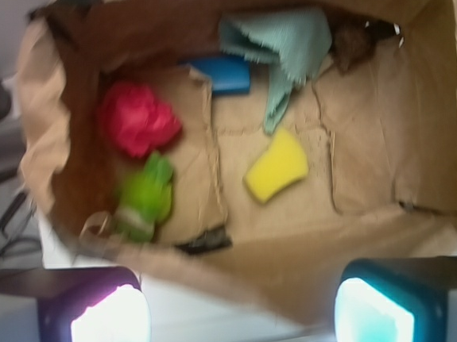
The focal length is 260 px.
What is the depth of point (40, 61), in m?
0.116
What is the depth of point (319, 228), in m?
0.229
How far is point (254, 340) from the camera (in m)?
0.222
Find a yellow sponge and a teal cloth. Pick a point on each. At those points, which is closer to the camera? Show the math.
Yellow sponge: pixel (282, 166), depth ≈ 20.9 cm
Teal cloth: pixel (289, 40), depth ≈ 18.8 cm
Compare the depths: 18.8 < 20.9
Answer: teal cloth
